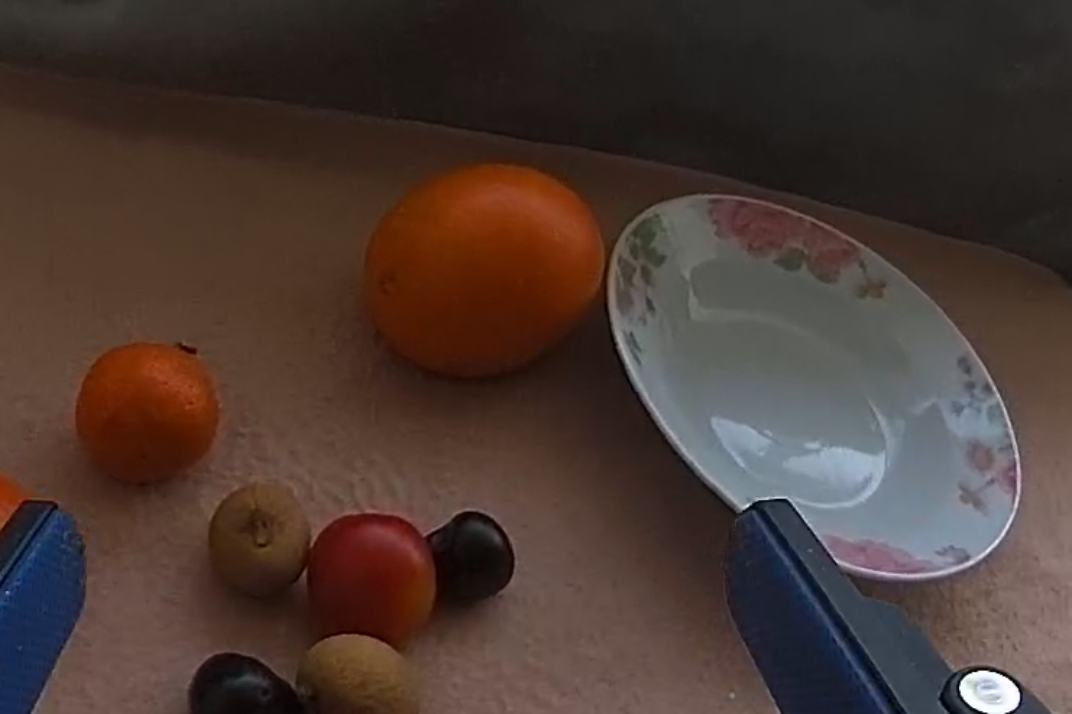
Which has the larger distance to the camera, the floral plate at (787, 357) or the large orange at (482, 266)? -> The floral plate
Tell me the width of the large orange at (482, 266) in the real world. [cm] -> Roughly 7.5 centimeters
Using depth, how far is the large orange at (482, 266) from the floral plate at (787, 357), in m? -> Roughly 0.147 meters
